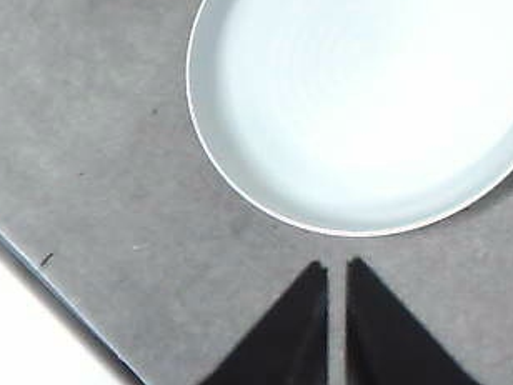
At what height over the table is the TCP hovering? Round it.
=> roughly 22 centimetres
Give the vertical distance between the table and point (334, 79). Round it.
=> roughly 0 centimetres
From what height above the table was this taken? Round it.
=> roughly 34 centimetres
